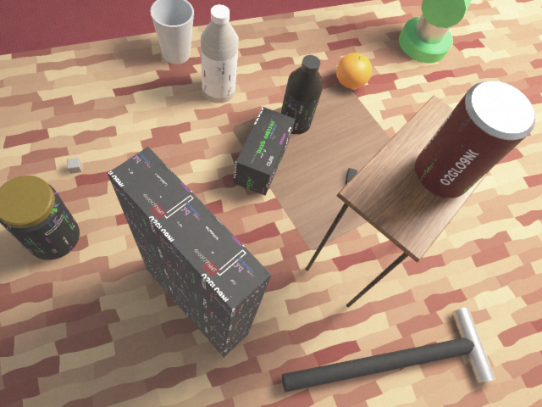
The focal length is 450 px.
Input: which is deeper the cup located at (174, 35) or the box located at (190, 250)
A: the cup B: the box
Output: A: the cup
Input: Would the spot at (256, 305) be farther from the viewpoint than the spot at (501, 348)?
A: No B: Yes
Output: A: No
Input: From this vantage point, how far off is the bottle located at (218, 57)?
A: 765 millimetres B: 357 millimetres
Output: A: 765 millimetres
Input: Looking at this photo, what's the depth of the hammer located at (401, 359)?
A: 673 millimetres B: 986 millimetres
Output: A: 673 millimetres
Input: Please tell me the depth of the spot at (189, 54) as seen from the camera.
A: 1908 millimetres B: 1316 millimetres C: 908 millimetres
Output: C: 908 millimetres
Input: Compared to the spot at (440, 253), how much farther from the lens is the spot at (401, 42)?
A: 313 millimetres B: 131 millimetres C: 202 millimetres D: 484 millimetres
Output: C: 202 millimetres
